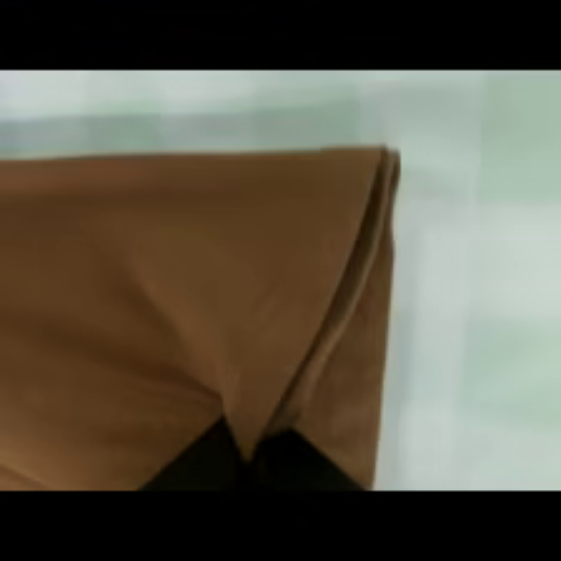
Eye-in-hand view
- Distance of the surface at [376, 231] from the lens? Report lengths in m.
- About 0.213 m from the camera.
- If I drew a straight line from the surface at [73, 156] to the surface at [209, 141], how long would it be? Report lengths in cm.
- Best guess: 6.9 cm.
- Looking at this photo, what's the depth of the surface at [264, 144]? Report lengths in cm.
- 22.6 cm from the camera.
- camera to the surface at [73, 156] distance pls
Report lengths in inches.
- 10.3 in or so.
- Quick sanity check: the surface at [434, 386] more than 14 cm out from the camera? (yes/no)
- Yes.
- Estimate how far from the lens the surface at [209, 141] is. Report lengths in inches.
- I'd say 9.3 in.
